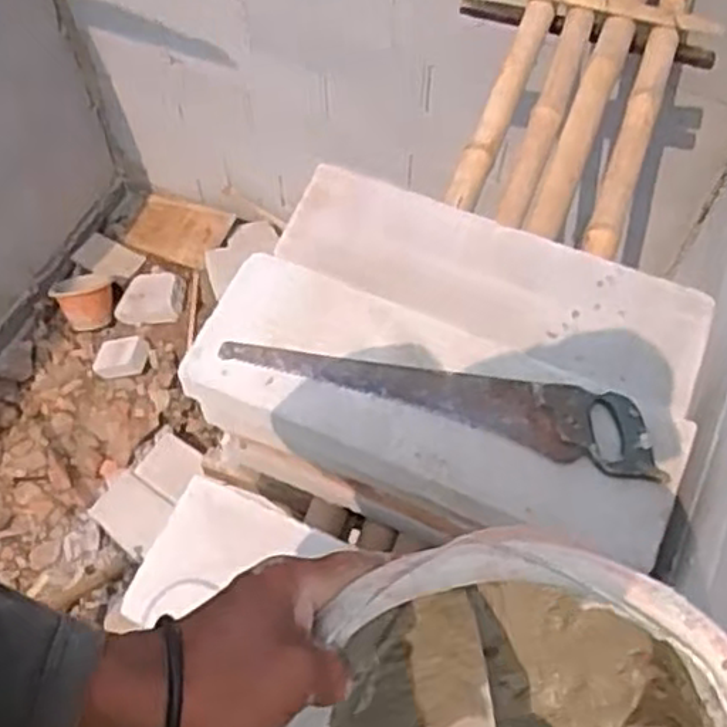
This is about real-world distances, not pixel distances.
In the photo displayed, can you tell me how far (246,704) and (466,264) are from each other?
1008 mm

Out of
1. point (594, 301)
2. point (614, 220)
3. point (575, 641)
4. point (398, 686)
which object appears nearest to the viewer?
point (398, 686)

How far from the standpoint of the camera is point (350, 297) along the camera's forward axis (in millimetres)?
1190

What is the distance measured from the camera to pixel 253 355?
1.133 meters

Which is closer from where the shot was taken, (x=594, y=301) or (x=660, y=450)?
(x=660, y=450)

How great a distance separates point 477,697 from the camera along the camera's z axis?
474 millimetres

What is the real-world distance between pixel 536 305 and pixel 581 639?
0.760 meters

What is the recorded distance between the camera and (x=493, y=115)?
68.70 inches

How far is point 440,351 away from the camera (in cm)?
113.7

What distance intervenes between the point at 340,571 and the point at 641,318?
3.120 feet

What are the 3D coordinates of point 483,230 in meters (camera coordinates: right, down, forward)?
(0.178, -0.197, 1.341)

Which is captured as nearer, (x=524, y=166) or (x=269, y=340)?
(x=269, y=340)

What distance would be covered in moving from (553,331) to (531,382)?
0.518ft

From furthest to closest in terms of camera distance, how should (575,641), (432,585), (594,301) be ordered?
(594,301)
(575,641)
(432,585)

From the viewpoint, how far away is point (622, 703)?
21.98 inches

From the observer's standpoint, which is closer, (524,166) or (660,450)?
(660,450)

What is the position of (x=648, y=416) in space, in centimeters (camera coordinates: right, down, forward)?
(36.3, 6.8, 115.4)

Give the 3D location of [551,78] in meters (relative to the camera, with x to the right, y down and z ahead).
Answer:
(0.396, -0.600, 1.895)

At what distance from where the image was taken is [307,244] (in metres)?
1.317

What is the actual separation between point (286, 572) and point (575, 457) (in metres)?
0.739

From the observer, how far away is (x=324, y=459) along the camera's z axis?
1.138 m

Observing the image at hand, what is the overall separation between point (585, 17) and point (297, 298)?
114.9cm

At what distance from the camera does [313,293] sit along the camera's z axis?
3.884ft
